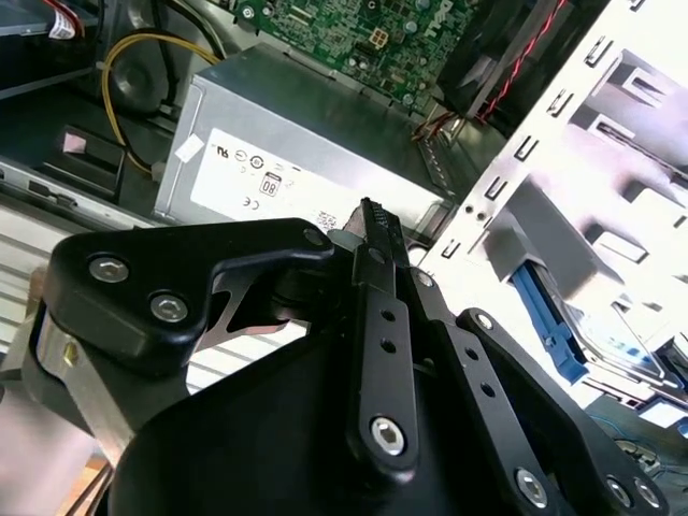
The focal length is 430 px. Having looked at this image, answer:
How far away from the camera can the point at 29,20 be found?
0.805 ft

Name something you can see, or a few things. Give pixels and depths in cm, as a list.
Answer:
- disk (602,344): 29.9 cm

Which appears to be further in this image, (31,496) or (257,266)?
(31,496)

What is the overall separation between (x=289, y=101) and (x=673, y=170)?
12.32 inches

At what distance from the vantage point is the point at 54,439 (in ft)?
1.302

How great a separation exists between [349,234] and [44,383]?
8.8cm

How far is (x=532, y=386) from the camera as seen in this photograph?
0.319 feet

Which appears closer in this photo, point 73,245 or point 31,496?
point 73,245

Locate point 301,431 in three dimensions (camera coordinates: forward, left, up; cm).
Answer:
(6.7, 0.6, -2.8)

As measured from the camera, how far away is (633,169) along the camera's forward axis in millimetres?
357

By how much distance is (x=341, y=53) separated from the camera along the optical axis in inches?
12.18

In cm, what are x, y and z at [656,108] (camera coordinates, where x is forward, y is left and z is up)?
(32.9, -24.5, 11.5)

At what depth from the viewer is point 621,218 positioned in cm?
37.9

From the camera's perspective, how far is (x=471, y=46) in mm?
243

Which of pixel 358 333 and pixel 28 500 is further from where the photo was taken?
pixel 28 500

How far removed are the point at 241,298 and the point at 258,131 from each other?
0.125m

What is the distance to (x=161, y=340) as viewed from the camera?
68 millimetres
